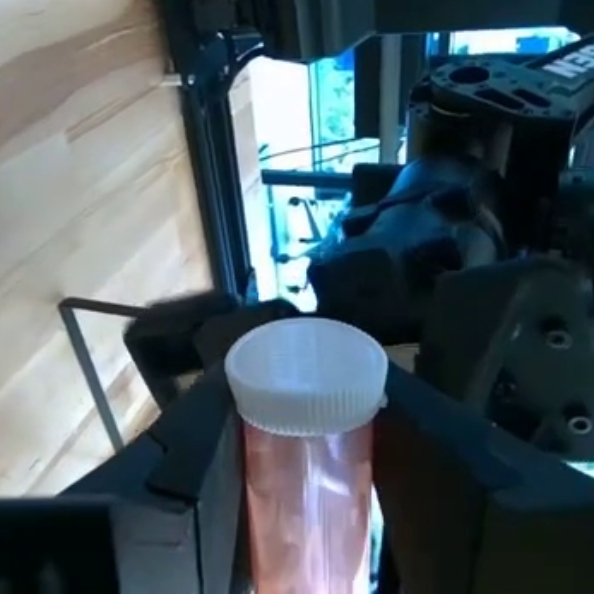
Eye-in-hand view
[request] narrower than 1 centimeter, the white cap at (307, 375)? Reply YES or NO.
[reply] NO
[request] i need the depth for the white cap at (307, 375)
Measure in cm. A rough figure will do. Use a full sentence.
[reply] The range from the camera to the white cap at (307, 375) is 9 centimeters.
